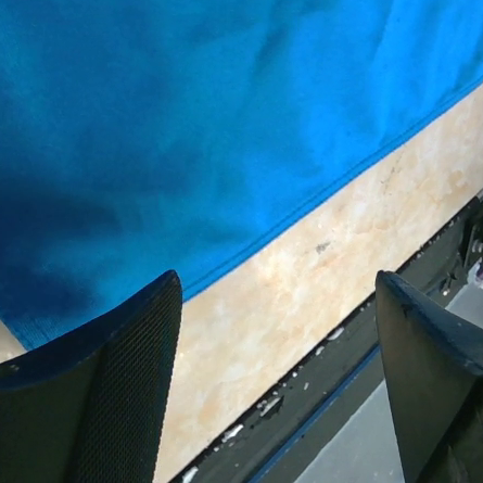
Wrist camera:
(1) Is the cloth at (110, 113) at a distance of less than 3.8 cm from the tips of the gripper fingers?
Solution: no
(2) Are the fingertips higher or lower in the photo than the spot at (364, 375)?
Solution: higher
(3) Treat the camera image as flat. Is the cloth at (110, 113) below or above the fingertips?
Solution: above
